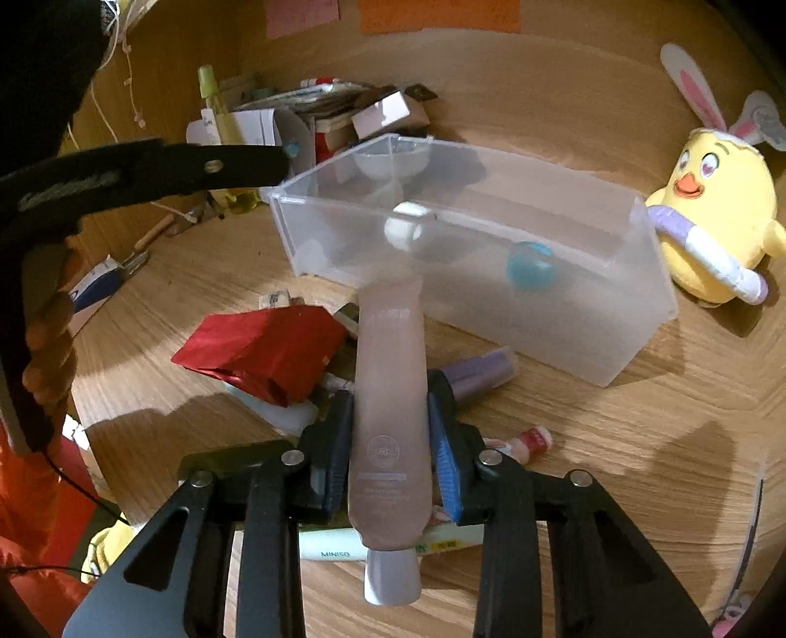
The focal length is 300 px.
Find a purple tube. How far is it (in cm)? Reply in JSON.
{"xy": [484, 375], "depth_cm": 14.9}
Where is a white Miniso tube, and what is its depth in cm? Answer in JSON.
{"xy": [334, 547], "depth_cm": 9.9}
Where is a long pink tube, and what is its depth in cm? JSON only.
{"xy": [388, 353], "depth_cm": 12.8}
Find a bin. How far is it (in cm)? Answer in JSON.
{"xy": [638, 343], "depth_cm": 11.6}
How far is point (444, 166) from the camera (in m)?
0.267
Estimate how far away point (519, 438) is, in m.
0.129
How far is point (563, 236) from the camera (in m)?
0.247
